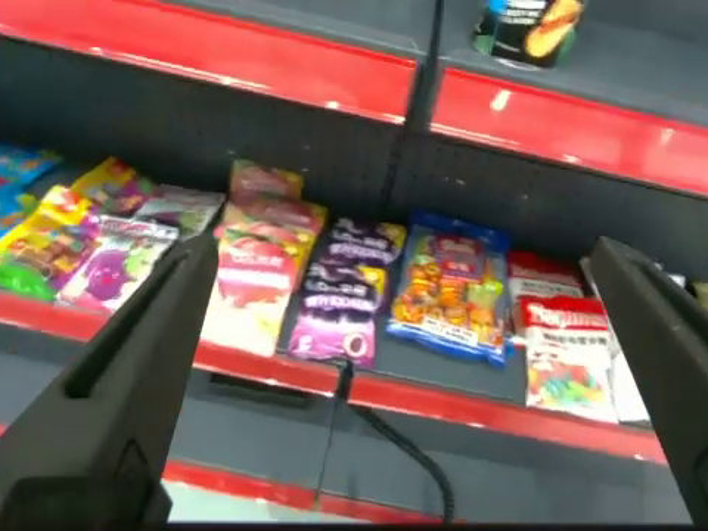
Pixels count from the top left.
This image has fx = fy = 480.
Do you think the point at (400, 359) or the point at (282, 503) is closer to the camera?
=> the point at (400, 359)
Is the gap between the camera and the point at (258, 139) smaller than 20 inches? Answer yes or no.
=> no
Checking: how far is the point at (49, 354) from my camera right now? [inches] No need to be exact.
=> 39 inches
